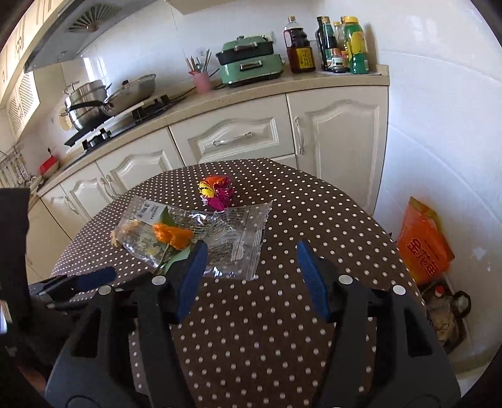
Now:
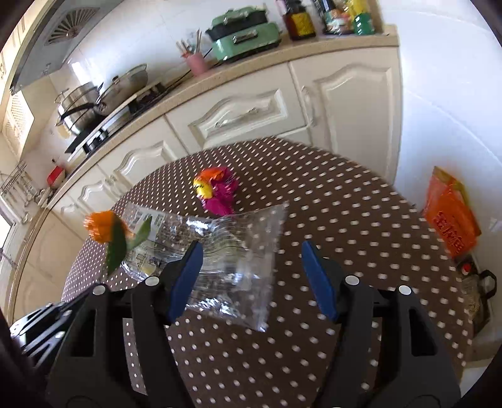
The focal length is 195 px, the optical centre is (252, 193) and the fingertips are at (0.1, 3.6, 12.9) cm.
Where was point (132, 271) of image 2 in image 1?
[137, 252]
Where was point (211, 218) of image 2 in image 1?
[213, 211]
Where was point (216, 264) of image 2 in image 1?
[215, 245]
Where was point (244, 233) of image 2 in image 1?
[238, 225]
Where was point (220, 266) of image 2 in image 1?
[218, 247]
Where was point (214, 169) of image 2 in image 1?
[216, 177]
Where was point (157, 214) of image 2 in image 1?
[164, 207]
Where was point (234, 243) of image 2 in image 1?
[230, 230]
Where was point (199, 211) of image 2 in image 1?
[199, 209]
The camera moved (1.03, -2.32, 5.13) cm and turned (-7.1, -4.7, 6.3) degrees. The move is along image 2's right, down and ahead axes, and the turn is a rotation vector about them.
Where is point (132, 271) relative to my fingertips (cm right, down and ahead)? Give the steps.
Same point in image 1: (137, 252)
Lens distortion: too large to triangulate
Estimated depth: about 17.1 cm
Right of the camera: about -13.2 cm
Down from the camera: about 8.6 cm
Offset = (right, down, depth) - fingertips = (-13.2, 8.6, 17.1) - (0.1, 3.6, 12.9) = (-13.3, 5.0, 4.2) cm
Between the fingers? no
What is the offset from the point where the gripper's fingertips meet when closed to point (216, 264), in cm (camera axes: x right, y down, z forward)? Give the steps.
Same point in image 1: (215, 245)
Lens distortion: small
Without the rotation = (215, 245) rotated by (7.1, 4.7, -6.3) degrees = (236, 222)
Shift in y = 222 - 264 = -42 px
Pixels from centre = 222 - 193 = 29 px
Depth = (focal length * move down - pixels from centre * move ahead) / shift = (195 * (-2.32) - 29 * 5.13) / (-42) = (-452.4 - 148.77) / (-42) = -601.17 / (-42) = 14.3 cm
Right of the camera: about -2.8 cm
Down from the camera: about 5.5 cm
Offset = (right, down, depth) - fingertips = (-2.8, 5.5, 14.3) - (0.1, 3.6, 12.9) = (-2.9, 1.9, 1.4) cm
Between the fingers? no
